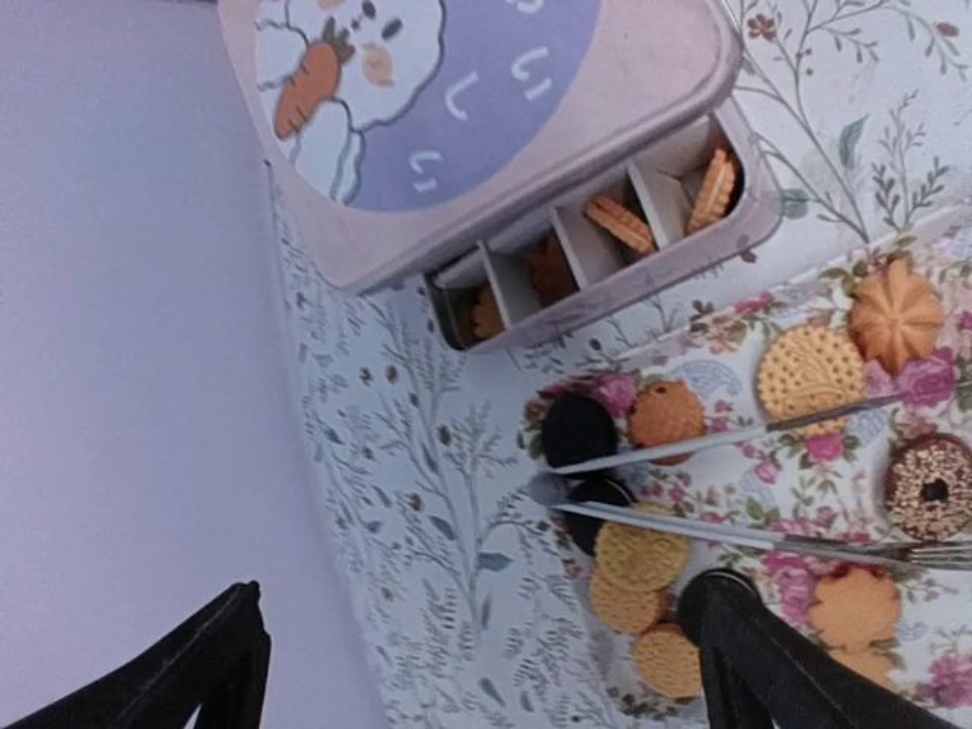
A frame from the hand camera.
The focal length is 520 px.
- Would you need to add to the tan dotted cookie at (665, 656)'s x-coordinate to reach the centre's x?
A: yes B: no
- B
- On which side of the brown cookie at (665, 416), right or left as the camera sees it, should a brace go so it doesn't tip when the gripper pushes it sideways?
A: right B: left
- A
